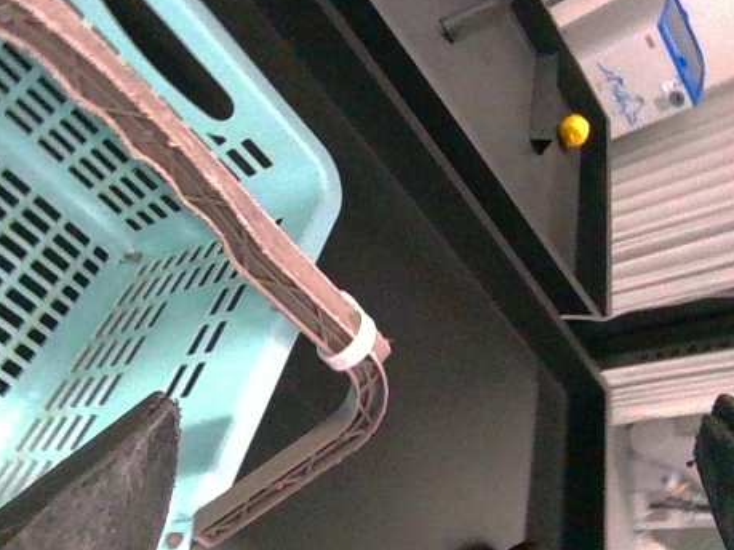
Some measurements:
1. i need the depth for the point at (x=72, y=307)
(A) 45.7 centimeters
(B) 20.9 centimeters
(A) 45.7 centimeters
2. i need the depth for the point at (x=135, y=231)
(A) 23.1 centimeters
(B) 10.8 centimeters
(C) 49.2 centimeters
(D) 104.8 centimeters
(C) 49.2 centimeters
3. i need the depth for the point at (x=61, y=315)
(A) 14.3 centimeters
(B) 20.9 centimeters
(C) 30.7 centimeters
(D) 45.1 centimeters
(D) 45.1 centimeters
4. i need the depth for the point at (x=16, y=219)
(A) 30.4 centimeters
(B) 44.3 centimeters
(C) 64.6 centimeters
(B) 44.3 centimeters
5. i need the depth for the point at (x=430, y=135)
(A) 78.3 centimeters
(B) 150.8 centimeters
(A) 78.3 centimeters
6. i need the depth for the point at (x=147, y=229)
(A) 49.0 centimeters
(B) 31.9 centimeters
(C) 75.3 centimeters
(A) 49.0 centimeters
